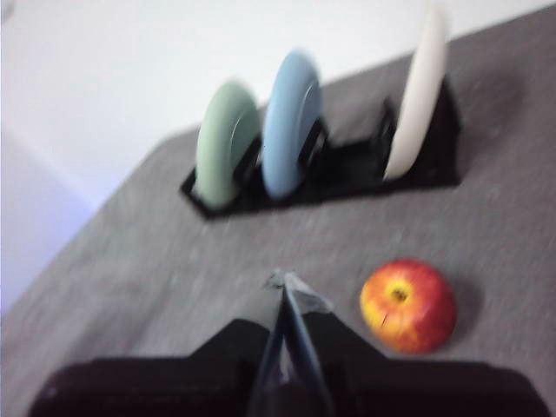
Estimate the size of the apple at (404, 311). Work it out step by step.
True size ≈ 6.9 cm
Endpoints: (378, 338), (441, 275)
Apparent size = √((441 − 378)² + (338 − 275)²) = 89 px
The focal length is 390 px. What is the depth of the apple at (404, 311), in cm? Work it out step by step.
Depth = focal length × true size ÷ apparent size = 390 × 6.9 ÷ 89 = 30.2 cm
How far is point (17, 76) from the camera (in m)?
1.100
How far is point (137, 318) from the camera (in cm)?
55.8
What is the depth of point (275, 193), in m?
0.521
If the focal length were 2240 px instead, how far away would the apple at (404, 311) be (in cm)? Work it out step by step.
Depth = focal length × true size ÷ apparent size = 2240 × 6.9 ÷ 89 = 173.7 cm
